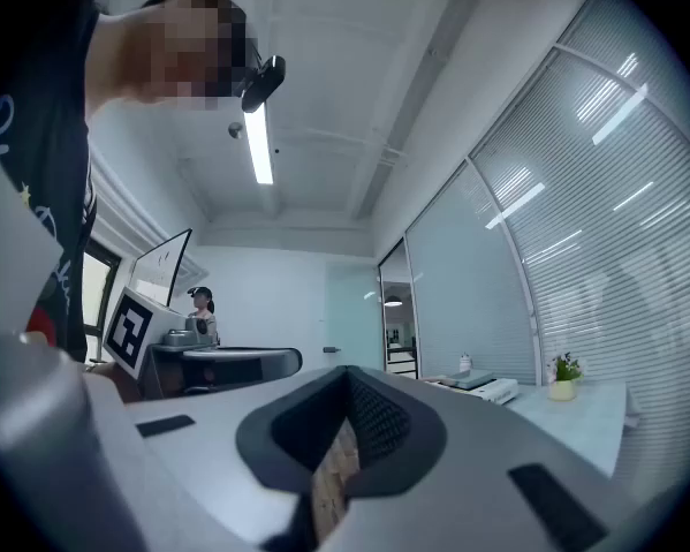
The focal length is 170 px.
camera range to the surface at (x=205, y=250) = 8.5 feet.
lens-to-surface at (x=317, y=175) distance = 8.5 feet.
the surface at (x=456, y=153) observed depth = 3.8 feet.
